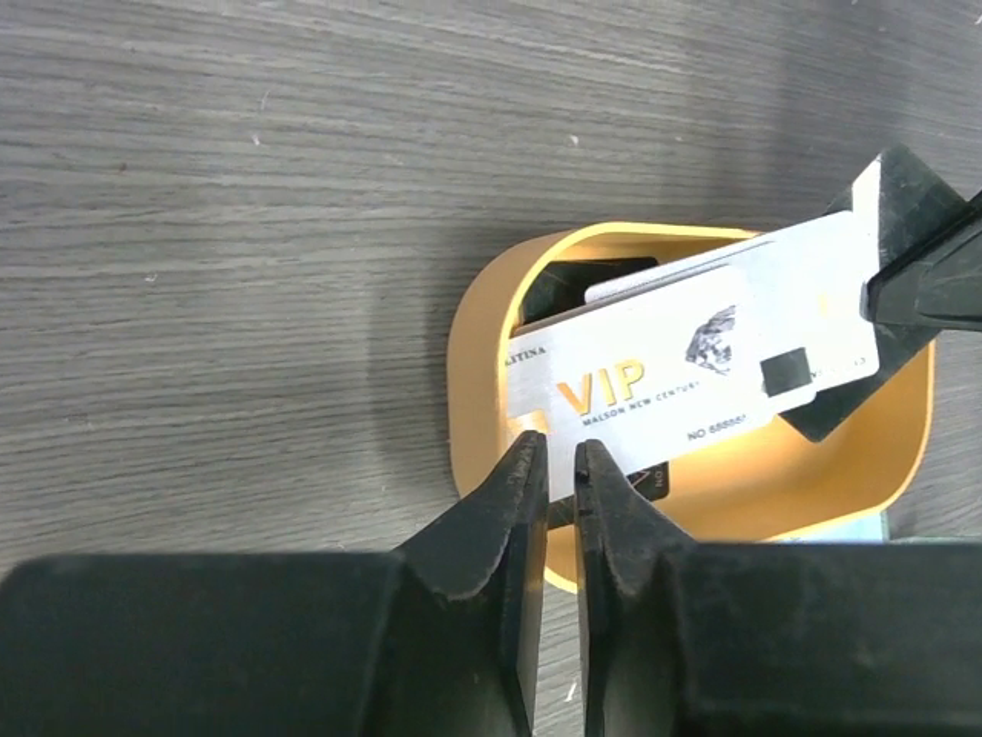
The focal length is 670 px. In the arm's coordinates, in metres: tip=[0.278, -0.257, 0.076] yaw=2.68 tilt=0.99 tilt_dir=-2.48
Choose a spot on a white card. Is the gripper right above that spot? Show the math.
White card: pixel (634, 375)
Going straight down, the gripper lands at: (469, 432)
Error right in the image ≈ 0.049 m
Error up in the image ≈ 0.016 m
Image right, in the arm's axes = (cos(yaw), sin(yaw)) = (cos(2.68), sin(2.68)) = (-0.895, 0.445)
Image up, in the arm's axes = (-sin(yaw), cos(yaw)) = (-0.445, -0.895)
Move = error right × image right + error up × image up = 0.049 × (-0.895, 0.445) + 0.016 × (-0.445, -0.895) = (-0.051, 0.007) m
Goal = tip + move = (0.278, -0.257) + (-0.051, 0.007) = (0.227, -0.250) m
Length of the move = √((-0.051)² + 0.007²) = 0.051 m
Lined up (within 0.02 m)? 0.051 ≥ 0.02, so no
